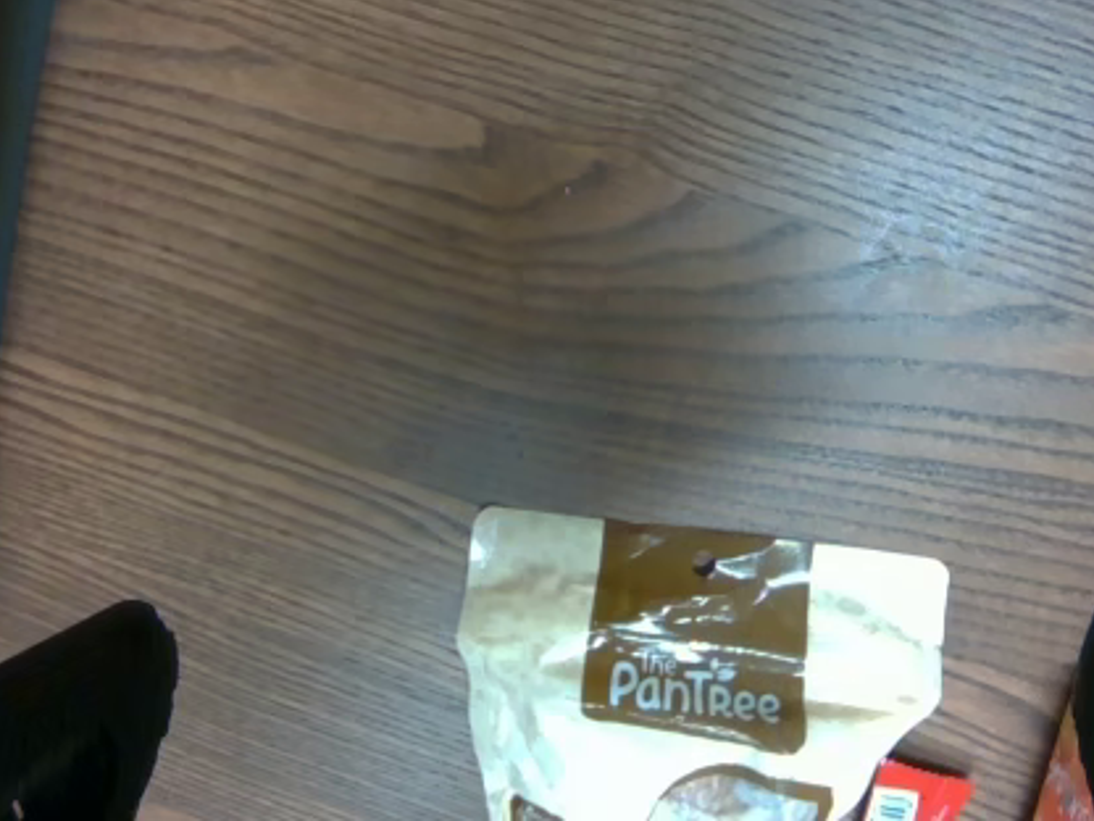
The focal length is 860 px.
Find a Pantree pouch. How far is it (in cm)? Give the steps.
Position in the image: (703, 664)
Opposite edges: (466, 660), (931, 709)
Apparent span = sqrt((931 - 466)**2 + (709 - 660)**2) = 468 px
Physical span ~ 15.3 cm
Depth = focal length * physical span / apparent span = 860 * 15.3 / 468 = 28.1 cm
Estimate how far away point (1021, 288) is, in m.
0.261
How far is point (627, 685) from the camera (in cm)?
26.9
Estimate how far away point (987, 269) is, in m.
0.261
